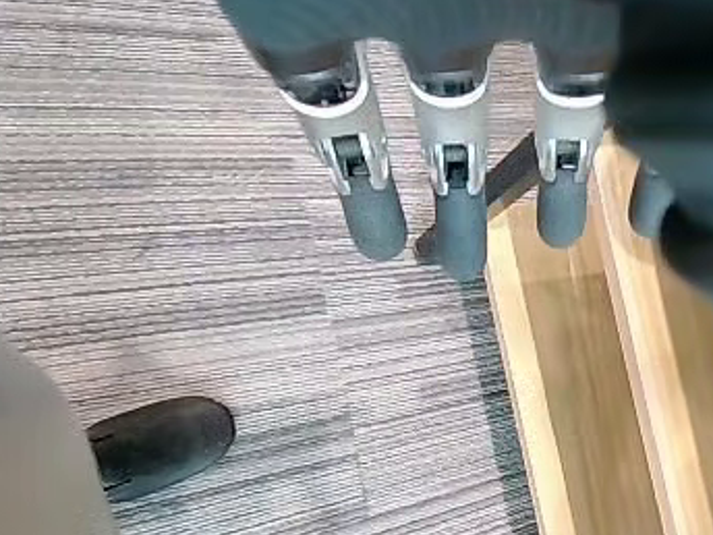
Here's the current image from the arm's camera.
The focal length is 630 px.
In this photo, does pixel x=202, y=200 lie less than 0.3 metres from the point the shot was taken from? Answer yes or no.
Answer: no
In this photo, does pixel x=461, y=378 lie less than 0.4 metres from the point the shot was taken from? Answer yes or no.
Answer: no
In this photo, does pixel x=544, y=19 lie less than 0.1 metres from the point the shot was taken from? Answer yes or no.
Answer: yes
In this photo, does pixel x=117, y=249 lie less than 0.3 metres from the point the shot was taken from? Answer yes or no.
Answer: no
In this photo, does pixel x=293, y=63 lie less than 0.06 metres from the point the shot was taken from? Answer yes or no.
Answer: no
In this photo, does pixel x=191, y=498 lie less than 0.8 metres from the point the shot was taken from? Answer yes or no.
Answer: yes
